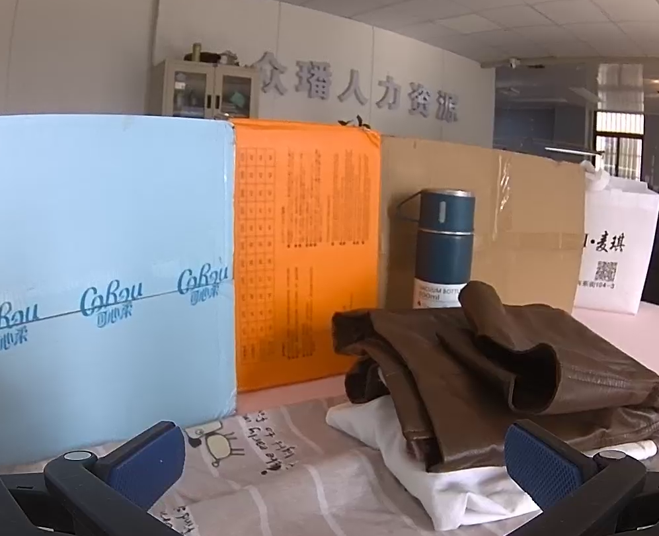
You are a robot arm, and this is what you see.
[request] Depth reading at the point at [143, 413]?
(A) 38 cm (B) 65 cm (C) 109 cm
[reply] A
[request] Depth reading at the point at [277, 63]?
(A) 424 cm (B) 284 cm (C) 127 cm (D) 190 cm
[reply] A
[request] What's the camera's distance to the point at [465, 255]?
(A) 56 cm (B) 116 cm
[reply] A
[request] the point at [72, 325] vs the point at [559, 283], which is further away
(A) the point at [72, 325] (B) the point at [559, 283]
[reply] B
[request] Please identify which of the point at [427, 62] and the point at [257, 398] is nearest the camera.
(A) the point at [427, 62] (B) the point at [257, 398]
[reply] B
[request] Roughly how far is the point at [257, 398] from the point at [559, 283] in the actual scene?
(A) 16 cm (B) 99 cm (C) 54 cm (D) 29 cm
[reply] C
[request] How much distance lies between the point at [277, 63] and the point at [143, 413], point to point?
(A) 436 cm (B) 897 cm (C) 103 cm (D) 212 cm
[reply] A
